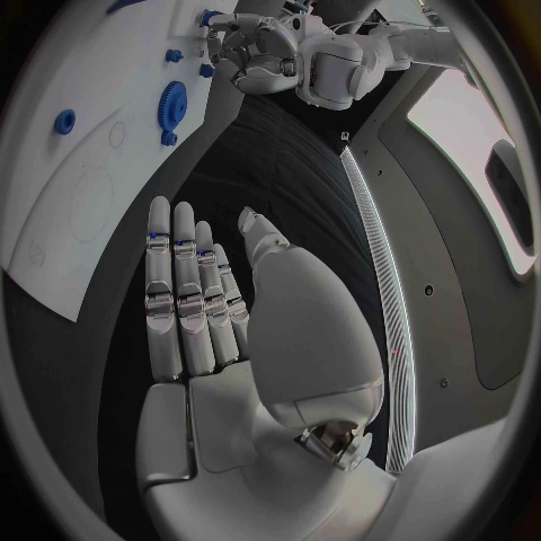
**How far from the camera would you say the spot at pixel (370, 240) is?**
roughly 4.8 feet

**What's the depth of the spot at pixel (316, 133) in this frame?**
roughly 7.1 feet

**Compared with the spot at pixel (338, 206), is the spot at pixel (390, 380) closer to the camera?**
yes

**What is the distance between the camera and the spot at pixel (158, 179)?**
roughly 0.7 feet

